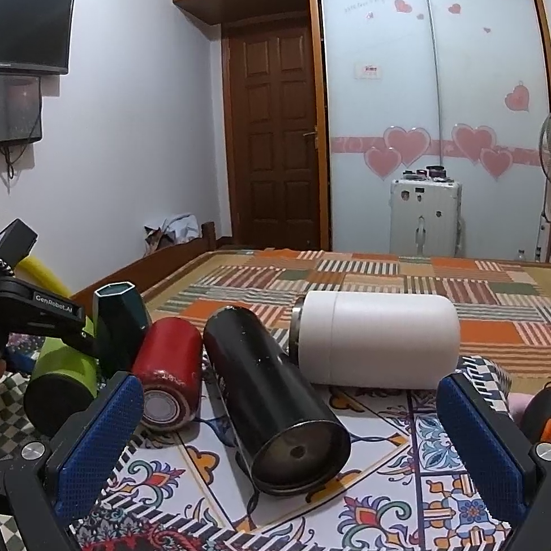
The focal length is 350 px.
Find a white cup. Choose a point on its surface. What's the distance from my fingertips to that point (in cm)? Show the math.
Where the fingertips would meet: at (291, 376), depth: about 12.9 cm
White cup: at (378, 338), depth: about 25.7 cm
Forward = object depth - fingertip depth = 25.7 - 12.9 = 12.8 cm
Right of the fingertips: about 6.7 cm
Down from the fingertips: about 0.8 cm
Distance = sqrt(forward^2 + right^2 + down^2) = sqrt(12.8^2 + 6.7^2 + 0.8^2) = 14.5 cm
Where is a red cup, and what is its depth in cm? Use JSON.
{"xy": [168, 375], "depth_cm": 23.4}
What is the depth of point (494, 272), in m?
1.092
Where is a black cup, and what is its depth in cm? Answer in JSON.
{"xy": [276, 403], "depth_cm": 19.1}
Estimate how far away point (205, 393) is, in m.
0.298
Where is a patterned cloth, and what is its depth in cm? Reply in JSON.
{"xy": [355, 516], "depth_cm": 17.1}
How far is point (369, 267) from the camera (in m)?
1.204
